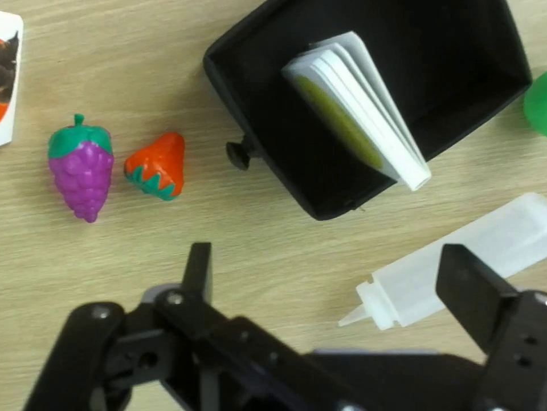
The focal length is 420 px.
Query: Tell me which of the purple toy grapes located at x=81, y=172 and pixel x=228, y=219 sits nearer to the lens.
Result: purple toy grapes located at x=81, y=172
Query: I want to know how far pixel x=380, y=281 is from the camera. In millimeters, please. Just the number.
Result: 356
Query: Work out how far the matte black rectangular box located at x=461, y=45 is from the camera's viewpoint. In millimeters, please. Just the number.
Result: 315
Query: Distance of pixel x=84, y=210 from the lens? In millimeters, please. Just the number.
Result: 303
Query: Which is closer to the camera if you compare pixel x=241, y=40 and pixel x=420, y=278?
Result: pixel x=241, y=40
Query: I'd like the distance from the camera to pixel x=324, y=117. In millimeters, please. Just the number.
Result: 307
